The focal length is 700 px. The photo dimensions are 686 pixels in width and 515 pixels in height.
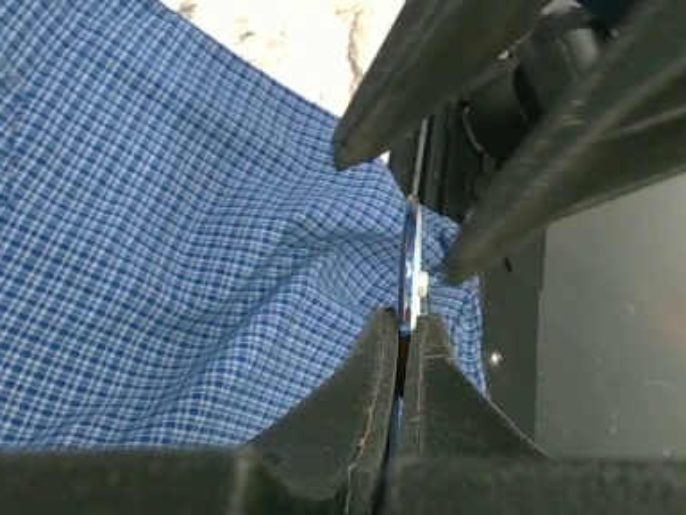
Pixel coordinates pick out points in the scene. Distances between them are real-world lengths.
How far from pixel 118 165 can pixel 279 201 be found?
85 mm

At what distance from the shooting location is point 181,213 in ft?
1.281

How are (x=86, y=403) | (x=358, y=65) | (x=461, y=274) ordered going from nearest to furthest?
(x=461, y=274) → (x=86, y=403) → (x=358, y=65)

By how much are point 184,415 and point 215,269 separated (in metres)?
0.079

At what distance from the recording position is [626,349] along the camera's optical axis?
1.956ft

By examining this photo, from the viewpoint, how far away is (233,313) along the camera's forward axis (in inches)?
15.04

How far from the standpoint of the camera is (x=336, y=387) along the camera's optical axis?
0.102 meters

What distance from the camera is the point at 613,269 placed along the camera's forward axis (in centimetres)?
61.7

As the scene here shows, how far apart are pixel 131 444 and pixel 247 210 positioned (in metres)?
0.138

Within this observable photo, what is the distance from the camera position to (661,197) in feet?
2.313

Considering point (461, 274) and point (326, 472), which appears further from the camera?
point (461, 274)

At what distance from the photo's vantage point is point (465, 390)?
9.8 centimetres

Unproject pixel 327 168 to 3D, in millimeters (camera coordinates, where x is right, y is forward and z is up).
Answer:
(-8, 435, 55)

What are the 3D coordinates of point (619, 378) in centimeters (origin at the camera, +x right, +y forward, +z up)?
(23.7, 57.8, -10.4)

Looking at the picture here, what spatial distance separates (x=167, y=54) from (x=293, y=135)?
85 mm

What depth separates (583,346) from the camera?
1.840ft
